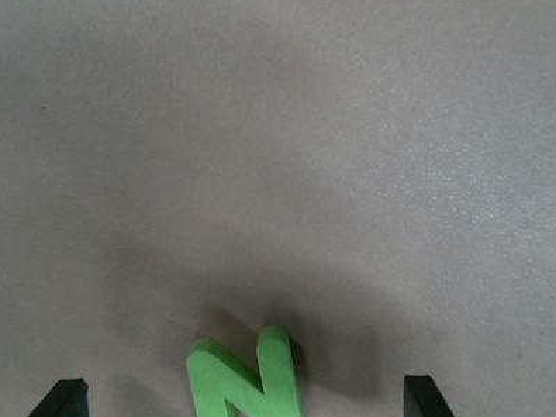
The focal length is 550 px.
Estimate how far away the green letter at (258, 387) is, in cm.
15.9
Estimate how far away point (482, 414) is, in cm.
16.4
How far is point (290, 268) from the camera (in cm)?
15.9
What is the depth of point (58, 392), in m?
0.14
